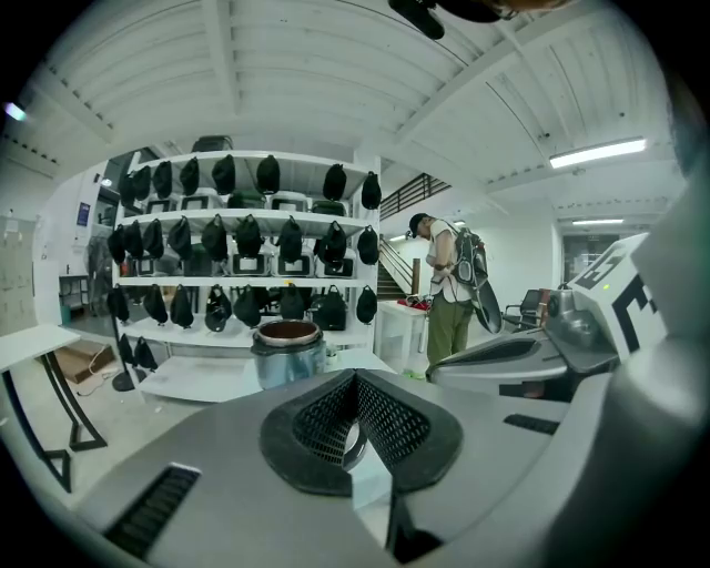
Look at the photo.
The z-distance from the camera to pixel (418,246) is 4.93 metres.
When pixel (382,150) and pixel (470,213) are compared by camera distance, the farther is pixel (470,213).
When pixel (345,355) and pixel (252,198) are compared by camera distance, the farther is pixel (252,198).
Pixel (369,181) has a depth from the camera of 1.04 metres.
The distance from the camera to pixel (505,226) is 2.98 metres.
